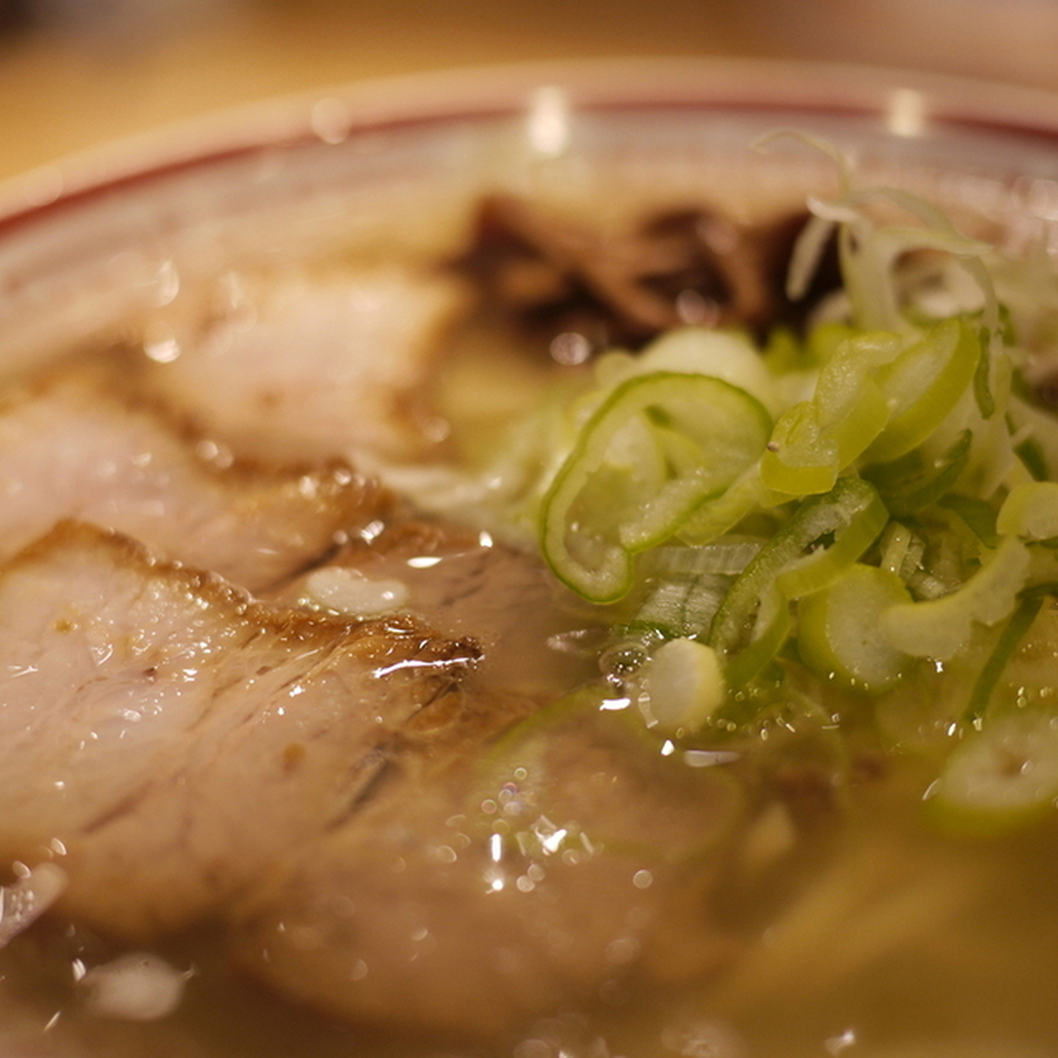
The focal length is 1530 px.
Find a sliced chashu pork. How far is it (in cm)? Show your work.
Position in the image: (506, 886)
Endpoints: (243, 956), (739, 817)
Apparent size = sqrt((739 - 243)**2 + (956 - 817)**2) = 515 px
Actual size ~ 5.2 cm
Depth = focal length * actual size / apparent size = 1530 * 5.2 / 515 = 15.4 cm
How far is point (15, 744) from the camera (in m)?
0.163
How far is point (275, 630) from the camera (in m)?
0.169
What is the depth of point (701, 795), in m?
0.163
